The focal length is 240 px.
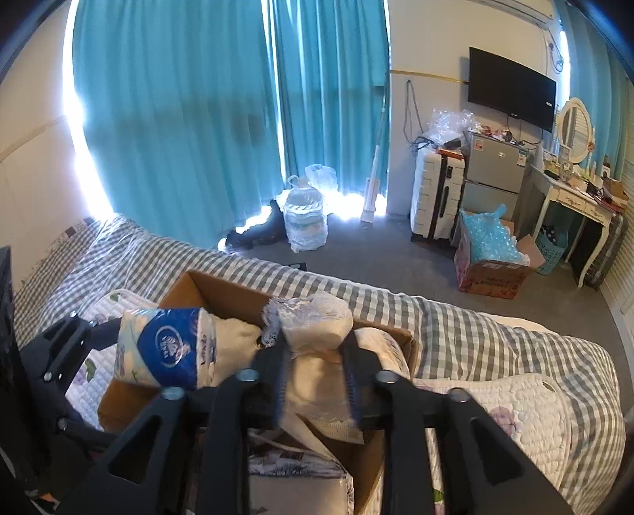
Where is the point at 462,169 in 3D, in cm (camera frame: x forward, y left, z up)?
(114.0, -83.8, 55.4)

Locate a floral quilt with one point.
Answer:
(527, 416)

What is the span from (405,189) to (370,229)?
444 millimetres

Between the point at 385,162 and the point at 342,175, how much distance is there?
1.230 ft

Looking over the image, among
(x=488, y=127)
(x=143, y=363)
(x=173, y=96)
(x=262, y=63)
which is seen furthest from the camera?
(x=262, y=63)

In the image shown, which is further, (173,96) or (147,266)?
(173,96)

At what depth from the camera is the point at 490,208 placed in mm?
1210

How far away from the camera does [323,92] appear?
1533 mm

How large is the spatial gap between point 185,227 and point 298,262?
2.343 feet

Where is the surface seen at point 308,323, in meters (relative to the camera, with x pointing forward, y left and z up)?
(0.105, 0.003, -0.025)

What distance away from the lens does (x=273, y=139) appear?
1773 mm

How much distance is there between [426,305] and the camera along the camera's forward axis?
324 millimetres

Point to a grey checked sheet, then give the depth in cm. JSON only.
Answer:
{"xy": [476, 329], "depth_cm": 27.5}

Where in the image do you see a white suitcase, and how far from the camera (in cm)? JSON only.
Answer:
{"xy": [436, 194], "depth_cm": 130.6}

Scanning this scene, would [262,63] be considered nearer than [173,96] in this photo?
No

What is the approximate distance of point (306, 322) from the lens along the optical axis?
10.5cm

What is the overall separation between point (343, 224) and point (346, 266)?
0.473m

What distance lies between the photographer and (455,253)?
57.14 inches

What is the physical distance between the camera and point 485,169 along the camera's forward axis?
1095 mm

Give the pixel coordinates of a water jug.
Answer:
[305, 222]

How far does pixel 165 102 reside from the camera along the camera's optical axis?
0.831 meters

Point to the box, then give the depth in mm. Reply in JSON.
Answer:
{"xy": [222, 293], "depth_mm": 220}

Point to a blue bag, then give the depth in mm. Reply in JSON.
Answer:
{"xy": [491, 254], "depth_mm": 962}
